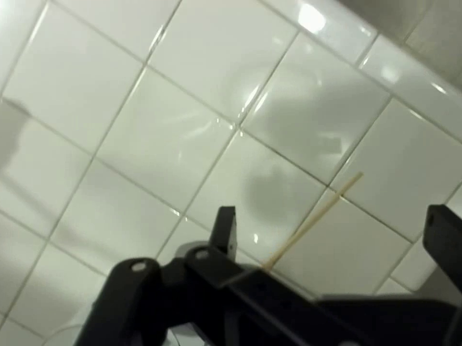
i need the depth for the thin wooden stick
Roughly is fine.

about 37 centimetres

